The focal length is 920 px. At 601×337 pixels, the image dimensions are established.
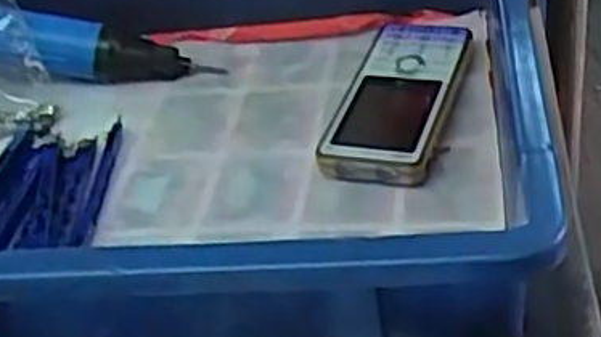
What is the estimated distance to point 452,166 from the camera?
1.473ft

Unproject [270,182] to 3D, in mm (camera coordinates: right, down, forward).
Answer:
(-15, 7, 472)

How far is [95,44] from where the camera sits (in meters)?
0.559

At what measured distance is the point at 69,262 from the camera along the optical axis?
0.338 metres

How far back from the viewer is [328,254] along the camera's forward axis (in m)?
0.321

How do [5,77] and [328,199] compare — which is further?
[5,77]

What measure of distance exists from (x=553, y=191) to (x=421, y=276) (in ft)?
0.192

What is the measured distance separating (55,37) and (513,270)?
1.138ft

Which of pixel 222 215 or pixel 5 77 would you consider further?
pixel 5 77

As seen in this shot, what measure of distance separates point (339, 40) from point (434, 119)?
0.373 feet

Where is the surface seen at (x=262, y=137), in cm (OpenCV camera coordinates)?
(-2.0, -1.7, 50.5)

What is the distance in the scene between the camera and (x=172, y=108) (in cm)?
54.3

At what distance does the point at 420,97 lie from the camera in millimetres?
489

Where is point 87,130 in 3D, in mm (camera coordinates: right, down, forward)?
(-121, -22, 539)

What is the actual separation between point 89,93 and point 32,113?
0.110ft

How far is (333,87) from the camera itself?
53.0 cm

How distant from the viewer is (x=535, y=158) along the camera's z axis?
0.343 metres

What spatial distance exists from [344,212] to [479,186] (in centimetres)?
6.6

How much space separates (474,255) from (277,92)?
250mm

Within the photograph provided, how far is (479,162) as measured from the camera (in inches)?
17.46
